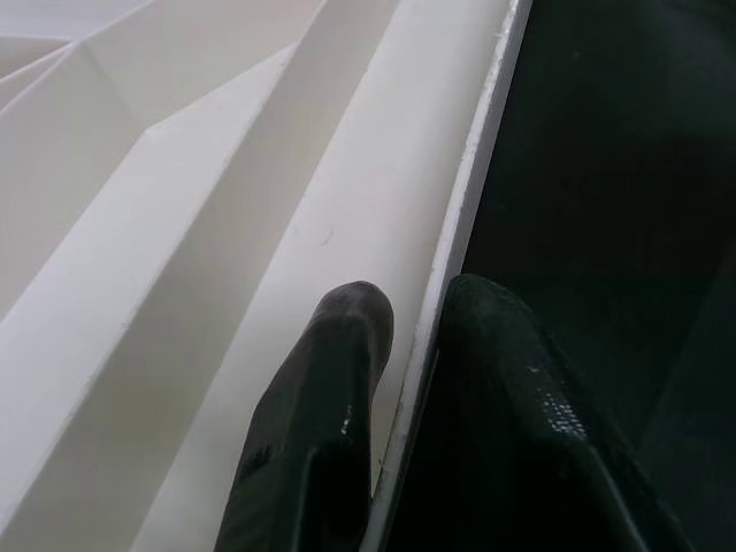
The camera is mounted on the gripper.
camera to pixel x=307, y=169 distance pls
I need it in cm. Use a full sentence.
The camera sees pixel x=307, y=169 at a depth of 18 cm.
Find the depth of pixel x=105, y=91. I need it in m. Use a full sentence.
The distance from the camera to pixel x=105, y=91 is 0.20 m.
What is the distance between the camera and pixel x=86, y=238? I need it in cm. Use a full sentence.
From the viewpoint of this photo, pixel x=86, y=238 is 19 cm away.
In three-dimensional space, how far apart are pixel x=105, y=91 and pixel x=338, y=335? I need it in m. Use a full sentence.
Pixel x=105, y=91 and pixel x=338, y=335 sit about 0.19 m from each other.
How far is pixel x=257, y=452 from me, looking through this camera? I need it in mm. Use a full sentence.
From the lens, pixel x=257, y=452 is about 62 mm away.
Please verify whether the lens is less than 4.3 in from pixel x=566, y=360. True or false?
True.
